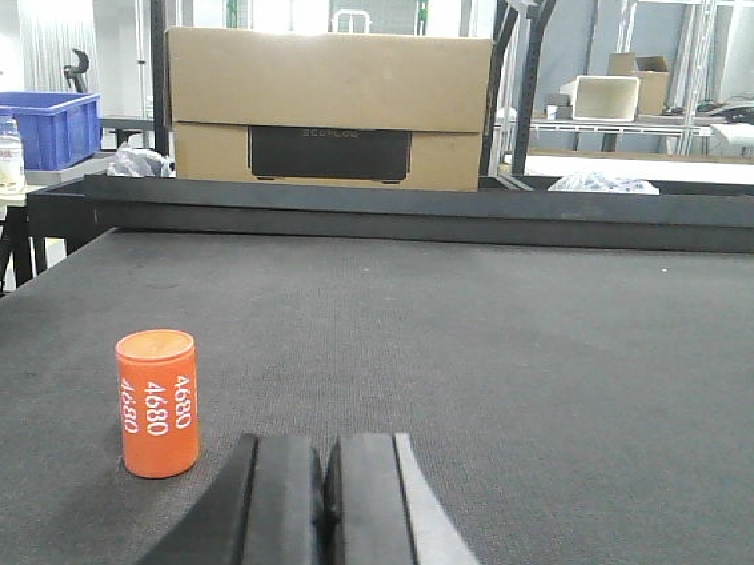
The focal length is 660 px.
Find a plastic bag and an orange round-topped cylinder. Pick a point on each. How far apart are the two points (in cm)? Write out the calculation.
Plastic bag: at (584, 180), depth ≈ 169.1 cm
Orange round-topped cylinder: at (157, 360), depth ≈ 36.5 cm
Offset across the image ≈ 84.2 cm
Depth offset = 169.1 - 36.5 = 132.6 cm
Straight-line distance = sqrt(offset across the image^2 + depth offset^2) = sqrt(84.2^2 + 132.6^2) = 157.1 cm
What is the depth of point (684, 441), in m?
0.452
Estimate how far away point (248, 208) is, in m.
0.962
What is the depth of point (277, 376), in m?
0.526
